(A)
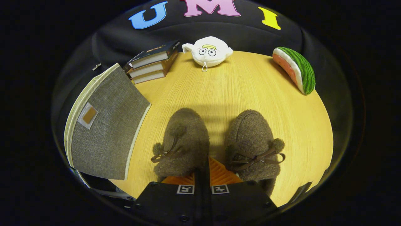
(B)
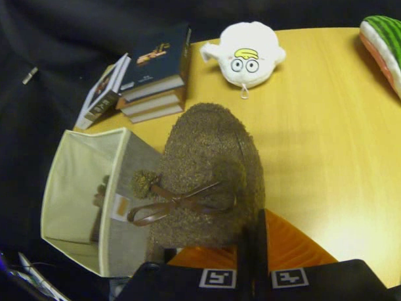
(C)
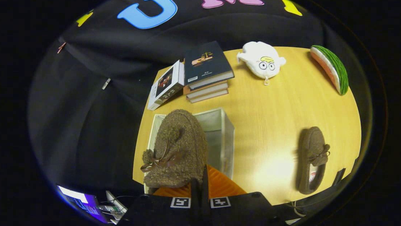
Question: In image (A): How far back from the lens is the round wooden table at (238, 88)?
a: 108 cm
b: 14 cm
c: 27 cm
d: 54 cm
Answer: c

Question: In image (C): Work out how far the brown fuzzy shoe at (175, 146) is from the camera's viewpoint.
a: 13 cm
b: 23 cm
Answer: a

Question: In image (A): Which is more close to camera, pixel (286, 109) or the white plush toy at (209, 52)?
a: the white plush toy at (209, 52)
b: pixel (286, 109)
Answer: b

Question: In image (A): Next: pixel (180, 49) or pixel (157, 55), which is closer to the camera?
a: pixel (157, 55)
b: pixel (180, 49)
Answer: a

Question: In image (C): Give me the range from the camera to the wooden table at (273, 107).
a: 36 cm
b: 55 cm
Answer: a

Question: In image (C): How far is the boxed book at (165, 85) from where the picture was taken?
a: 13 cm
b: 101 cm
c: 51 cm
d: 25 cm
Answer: c

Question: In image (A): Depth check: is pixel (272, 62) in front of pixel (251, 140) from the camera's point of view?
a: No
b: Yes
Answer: a

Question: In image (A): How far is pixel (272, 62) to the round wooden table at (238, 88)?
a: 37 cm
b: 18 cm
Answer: a

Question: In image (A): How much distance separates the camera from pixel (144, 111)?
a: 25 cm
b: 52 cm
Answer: a

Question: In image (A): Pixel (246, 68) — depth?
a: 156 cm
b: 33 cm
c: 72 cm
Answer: b

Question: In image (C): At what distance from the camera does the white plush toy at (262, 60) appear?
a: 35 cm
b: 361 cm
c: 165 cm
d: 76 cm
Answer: a

